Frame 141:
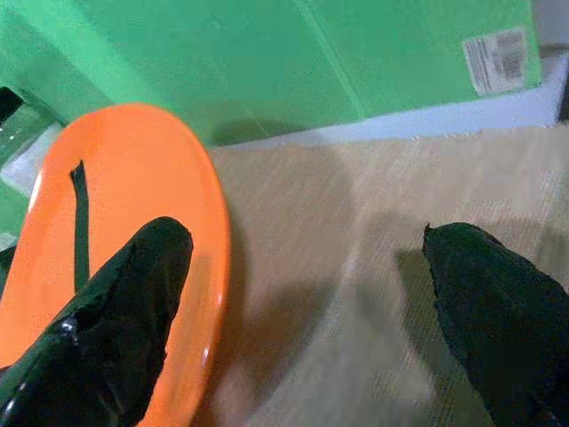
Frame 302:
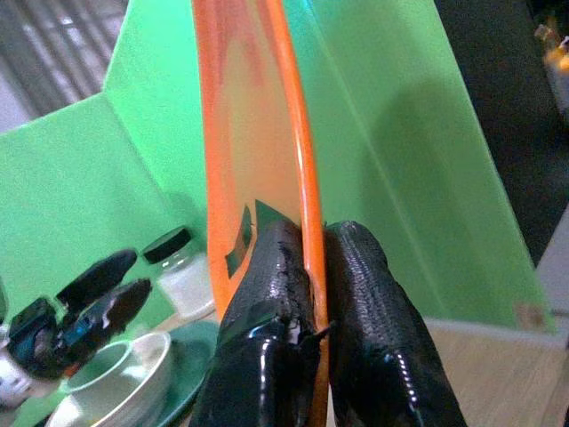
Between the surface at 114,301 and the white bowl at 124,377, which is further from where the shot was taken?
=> the white bowl at 124,377
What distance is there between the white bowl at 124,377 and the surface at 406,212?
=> 0.360 metres
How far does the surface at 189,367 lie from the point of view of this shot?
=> 0.444 metres
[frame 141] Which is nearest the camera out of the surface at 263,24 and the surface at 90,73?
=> the surface at 263,24
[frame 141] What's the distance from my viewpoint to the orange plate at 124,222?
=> 0.190 metres
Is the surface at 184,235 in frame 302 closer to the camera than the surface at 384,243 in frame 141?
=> no
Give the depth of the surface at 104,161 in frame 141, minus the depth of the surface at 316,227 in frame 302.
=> 0.132 metres
